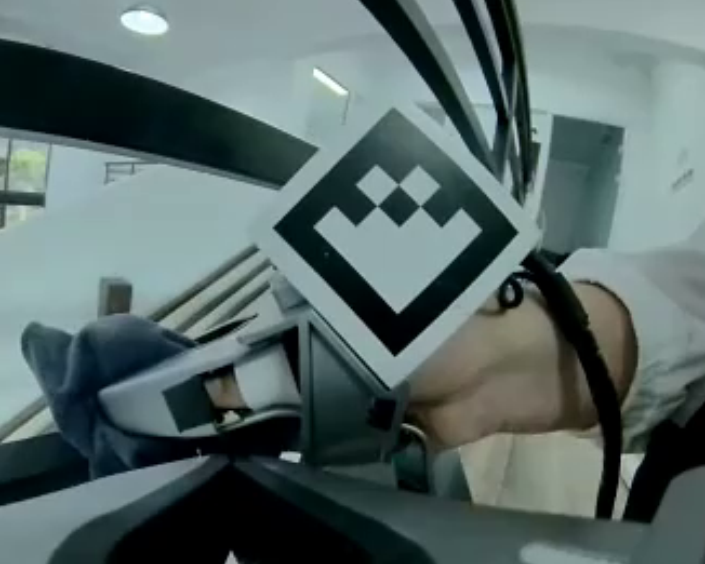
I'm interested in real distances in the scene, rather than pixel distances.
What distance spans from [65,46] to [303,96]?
175.02 inches

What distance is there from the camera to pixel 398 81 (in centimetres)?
430.6

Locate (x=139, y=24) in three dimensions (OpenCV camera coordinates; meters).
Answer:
(-1.910, -2.760, 2.401)

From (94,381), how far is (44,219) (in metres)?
1.50

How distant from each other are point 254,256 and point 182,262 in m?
0.56

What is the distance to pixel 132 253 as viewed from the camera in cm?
141.5

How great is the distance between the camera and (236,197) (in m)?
1.93

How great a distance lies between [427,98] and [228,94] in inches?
104.02

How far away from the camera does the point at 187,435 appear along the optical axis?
11.9 cm

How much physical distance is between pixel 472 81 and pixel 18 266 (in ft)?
16.23

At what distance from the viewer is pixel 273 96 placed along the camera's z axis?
353.7cm

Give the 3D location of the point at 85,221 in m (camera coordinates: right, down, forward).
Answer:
(-1.197, -0.312, 1.159)

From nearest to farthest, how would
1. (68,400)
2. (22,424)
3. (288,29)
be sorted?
(68,400)
(22,424)
(288,29)

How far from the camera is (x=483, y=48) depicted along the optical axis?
547mm

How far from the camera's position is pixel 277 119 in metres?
3.64

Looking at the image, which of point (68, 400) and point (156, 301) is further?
point (156, 301)

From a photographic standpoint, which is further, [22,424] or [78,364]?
[22,424]

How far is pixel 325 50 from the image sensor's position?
296.3 cm

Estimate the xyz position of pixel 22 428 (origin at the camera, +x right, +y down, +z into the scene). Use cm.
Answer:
(-157.8, 76.4, 97.8)

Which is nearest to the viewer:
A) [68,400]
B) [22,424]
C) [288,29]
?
[68,400]

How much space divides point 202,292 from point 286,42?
2.95 metres

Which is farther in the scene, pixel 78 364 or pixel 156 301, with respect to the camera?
pixel 156 301

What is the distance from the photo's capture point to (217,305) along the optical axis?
197.8cm
